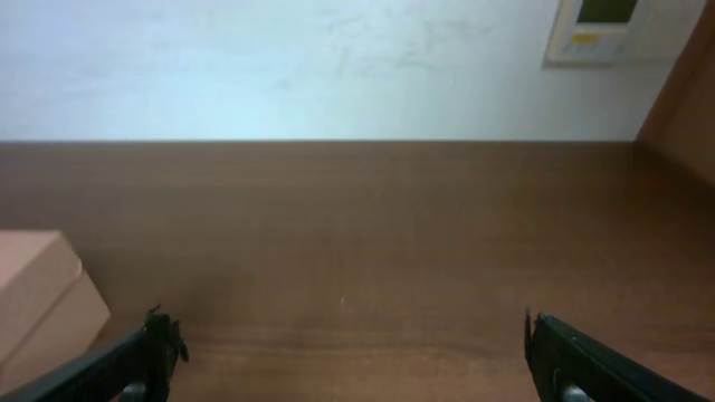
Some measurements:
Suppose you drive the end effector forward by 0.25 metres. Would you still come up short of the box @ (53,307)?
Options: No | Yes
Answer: No
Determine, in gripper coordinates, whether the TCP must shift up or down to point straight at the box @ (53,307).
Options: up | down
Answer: down
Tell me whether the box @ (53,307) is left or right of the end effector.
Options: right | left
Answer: left
